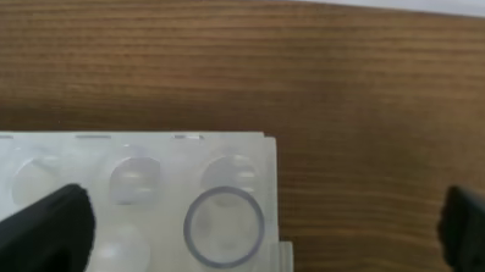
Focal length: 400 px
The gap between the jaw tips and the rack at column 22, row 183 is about 8.3 cm.
